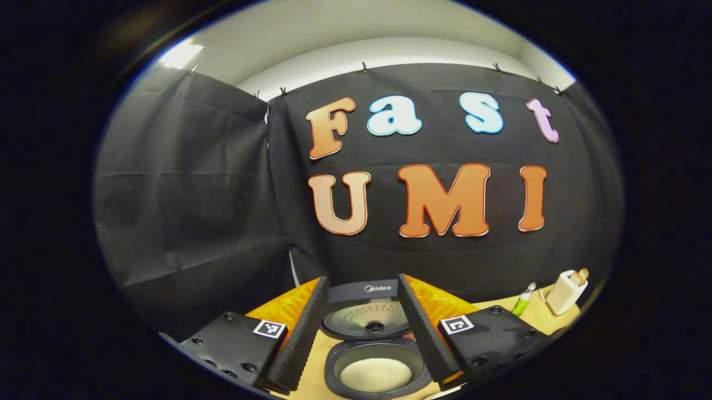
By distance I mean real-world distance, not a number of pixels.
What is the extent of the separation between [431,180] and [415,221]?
0.194 meters

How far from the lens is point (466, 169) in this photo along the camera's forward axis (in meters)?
0.581

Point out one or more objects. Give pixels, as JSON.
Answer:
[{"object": "rice cooker", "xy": [375, 361]}]

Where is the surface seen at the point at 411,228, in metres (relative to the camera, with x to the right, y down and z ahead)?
(0.222, 0.114, 0.686)

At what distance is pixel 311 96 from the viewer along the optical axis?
2.798ft

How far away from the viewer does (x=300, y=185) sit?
37.76 inches

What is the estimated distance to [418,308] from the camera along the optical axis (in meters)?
0.087

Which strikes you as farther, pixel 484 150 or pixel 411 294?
pixel 484 150

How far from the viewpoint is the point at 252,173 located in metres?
0.817

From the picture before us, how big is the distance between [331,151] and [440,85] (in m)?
0.665

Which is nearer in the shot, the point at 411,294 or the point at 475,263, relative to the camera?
the point at 411,294

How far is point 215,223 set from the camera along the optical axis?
0.573 m

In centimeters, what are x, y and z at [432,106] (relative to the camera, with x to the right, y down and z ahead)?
(33.6, -48.5, 62.3)

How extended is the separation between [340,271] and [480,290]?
70.8 cm

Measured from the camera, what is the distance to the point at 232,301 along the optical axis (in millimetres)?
544

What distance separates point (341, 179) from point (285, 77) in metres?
1.036

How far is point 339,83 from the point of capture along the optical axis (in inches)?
30.76

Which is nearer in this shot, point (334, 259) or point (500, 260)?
point (500, 260)
